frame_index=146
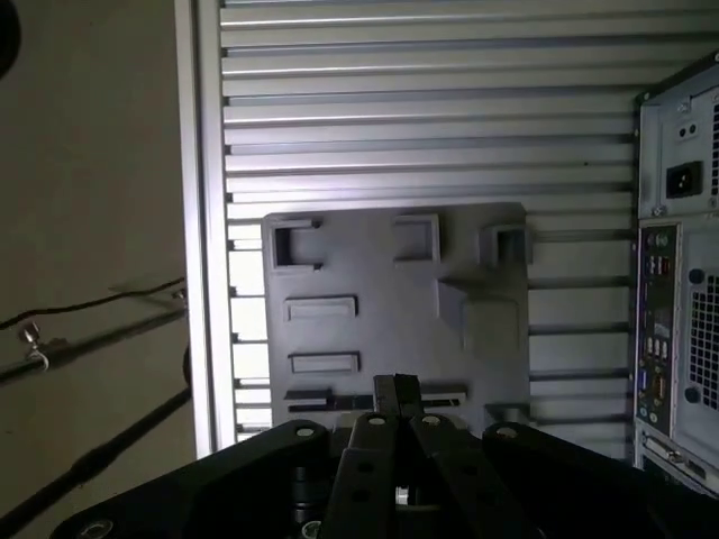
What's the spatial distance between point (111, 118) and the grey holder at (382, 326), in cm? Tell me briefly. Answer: Looks like 111.6 centimetres.
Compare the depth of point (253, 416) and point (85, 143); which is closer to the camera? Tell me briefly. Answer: Pretty sure it's point (253, 416).
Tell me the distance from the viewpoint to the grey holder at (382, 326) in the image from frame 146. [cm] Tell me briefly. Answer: 36.8 centimetres from the camera.
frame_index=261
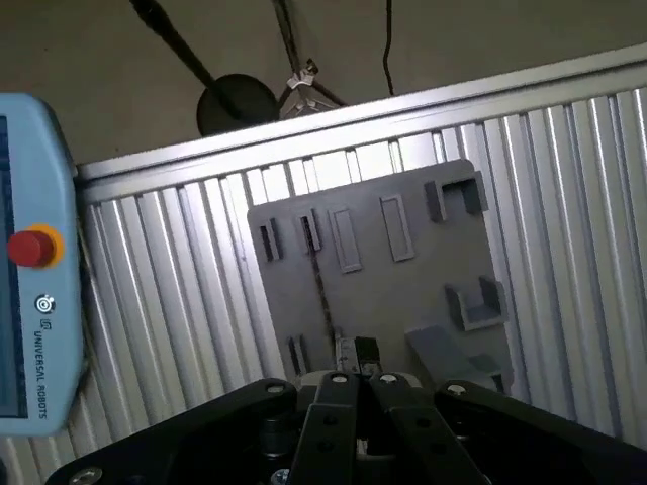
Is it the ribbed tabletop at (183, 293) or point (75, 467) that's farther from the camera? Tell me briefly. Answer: The ribbed tabletop at (183, 293).
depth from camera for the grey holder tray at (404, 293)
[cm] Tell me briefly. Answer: Close to 36.2 centimetres.
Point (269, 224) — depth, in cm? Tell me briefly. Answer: Estimated at 33.7 centimetres.
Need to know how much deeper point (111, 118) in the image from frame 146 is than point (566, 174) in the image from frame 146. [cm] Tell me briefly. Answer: Approximately 77.8 centimetres.
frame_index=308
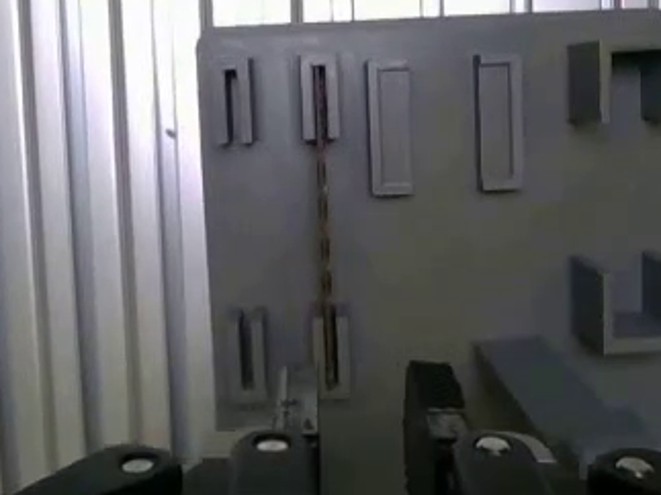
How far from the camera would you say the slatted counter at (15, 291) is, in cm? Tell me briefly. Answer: It's about 36.2 centimetres away.
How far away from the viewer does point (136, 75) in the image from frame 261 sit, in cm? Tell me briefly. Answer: I'd estimate 111.3 centimetres.
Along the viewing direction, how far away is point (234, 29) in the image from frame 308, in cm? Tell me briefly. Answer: Estimated at 33.8 centimetres.
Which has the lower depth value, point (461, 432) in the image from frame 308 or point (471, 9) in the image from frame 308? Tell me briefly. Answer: The nearer one is point (461, 432) in the image from frame 308.
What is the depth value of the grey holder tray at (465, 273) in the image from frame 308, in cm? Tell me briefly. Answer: The depth is 36.2 centimetres.
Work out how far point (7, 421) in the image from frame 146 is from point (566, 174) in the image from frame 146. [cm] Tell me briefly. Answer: I get 148.8 centimetres.
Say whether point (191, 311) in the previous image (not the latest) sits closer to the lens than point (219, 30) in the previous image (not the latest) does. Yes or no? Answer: Yes.
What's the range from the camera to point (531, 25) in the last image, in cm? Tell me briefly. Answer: Looks like 34.3 centimetres.
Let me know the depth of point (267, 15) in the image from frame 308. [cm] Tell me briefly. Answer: That's 34.6 centimetres.
